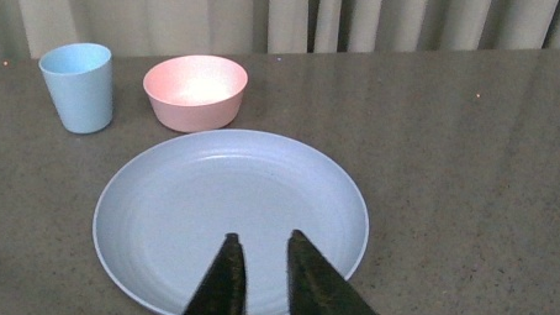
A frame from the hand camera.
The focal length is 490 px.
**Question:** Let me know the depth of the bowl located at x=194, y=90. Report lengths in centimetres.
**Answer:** 60 cm

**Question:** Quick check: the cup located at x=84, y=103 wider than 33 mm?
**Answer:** yes

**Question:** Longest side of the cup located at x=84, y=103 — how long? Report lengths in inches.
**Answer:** 4 in

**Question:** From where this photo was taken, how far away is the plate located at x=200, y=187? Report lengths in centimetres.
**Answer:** 46 cm

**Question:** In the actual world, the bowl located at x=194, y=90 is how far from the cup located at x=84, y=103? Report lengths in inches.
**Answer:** 5 in

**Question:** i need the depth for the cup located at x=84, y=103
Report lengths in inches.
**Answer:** 21 in

